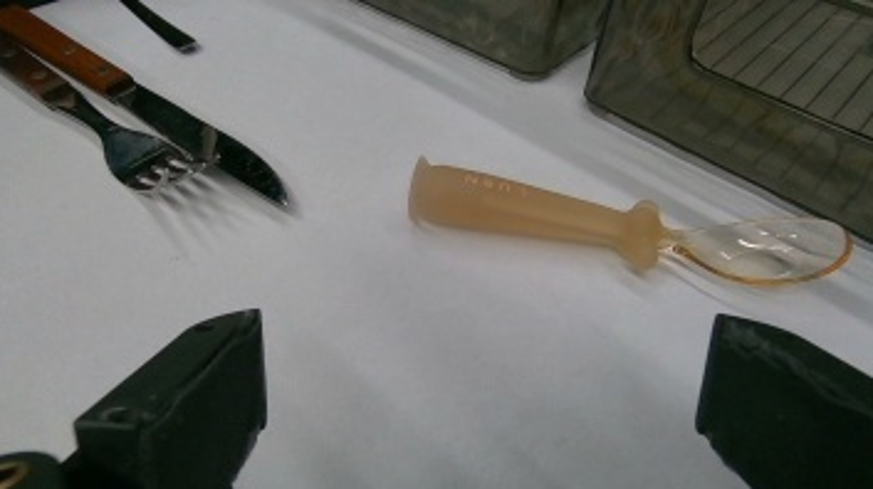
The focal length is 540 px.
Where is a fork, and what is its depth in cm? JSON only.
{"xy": [149, 164], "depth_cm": 19.5}
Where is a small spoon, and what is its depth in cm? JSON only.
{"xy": [782, 250], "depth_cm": 16.5}
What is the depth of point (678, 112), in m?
0.190
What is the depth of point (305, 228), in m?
0.179
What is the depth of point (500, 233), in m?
0.175
